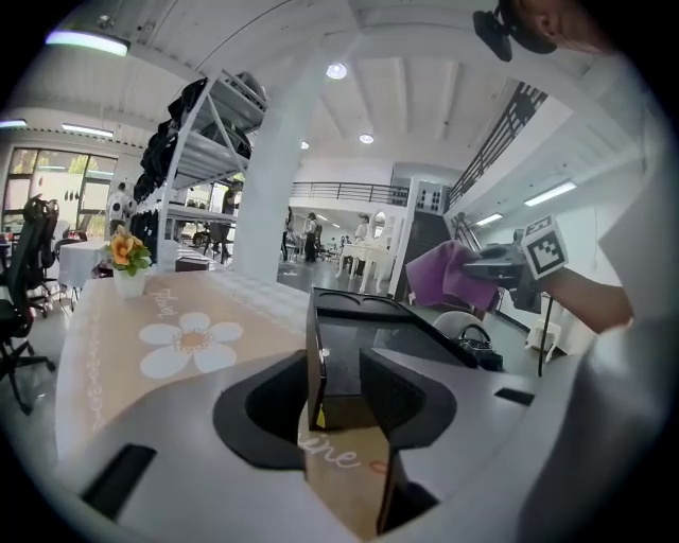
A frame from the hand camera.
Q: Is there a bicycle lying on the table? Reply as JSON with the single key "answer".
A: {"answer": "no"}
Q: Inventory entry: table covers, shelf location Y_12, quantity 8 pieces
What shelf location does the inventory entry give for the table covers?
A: The table covers are at shelf location Y_12.
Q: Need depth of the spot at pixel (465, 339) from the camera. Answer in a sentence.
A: In this image, the depth of the spot at pixel (465, 339) is roughly 0.50m.
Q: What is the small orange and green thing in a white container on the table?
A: It is a potted plant with orange flowers.
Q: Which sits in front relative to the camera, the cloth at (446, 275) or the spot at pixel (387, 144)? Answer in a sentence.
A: Out of the cloth at (446, 275) and the spot at pixel (387, 144), closest to the camera is the cloth at (446, 275).
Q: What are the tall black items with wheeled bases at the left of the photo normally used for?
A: Sitting on
